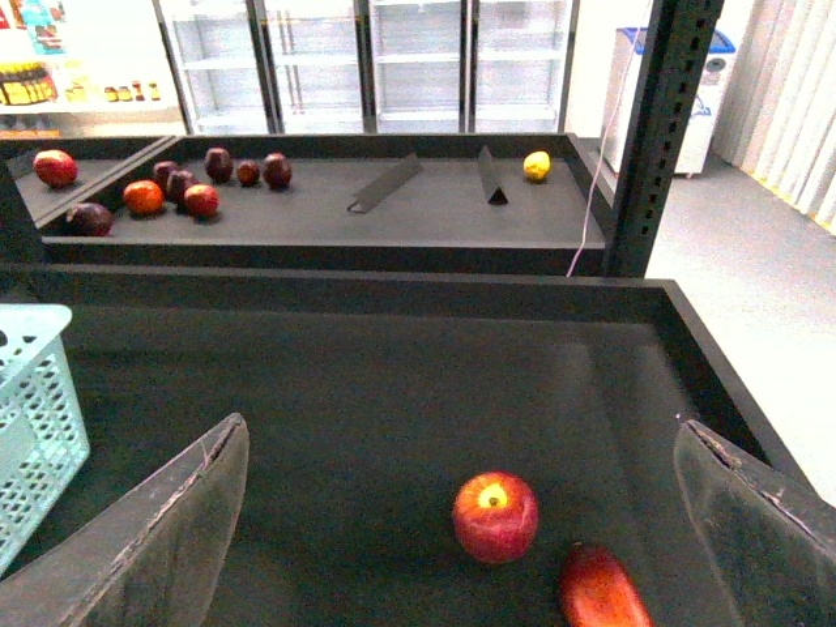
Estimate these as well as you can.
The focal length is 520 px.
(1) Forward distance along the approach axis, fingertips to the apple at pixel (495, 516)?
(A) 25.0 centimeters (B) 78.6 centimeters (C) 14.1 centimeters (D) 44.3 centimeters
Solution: (A) 25.0 centimeters
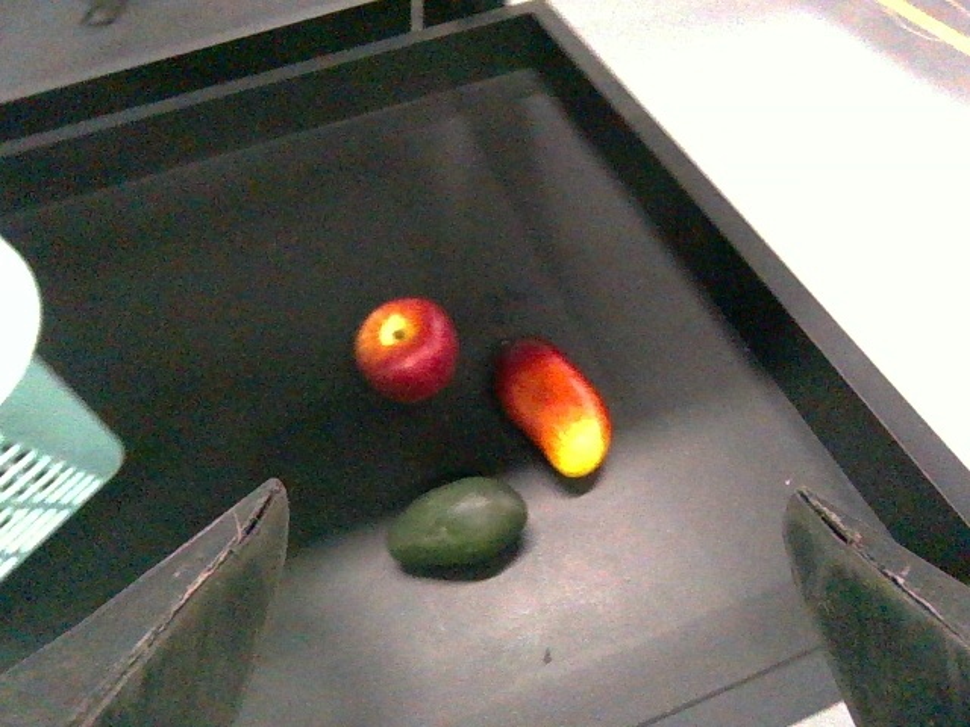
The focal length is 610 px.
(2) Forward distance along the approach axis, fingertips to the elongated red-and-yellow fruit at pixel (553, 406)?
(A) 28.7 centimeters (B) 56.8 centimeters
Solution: (A) 28.7 centimeters
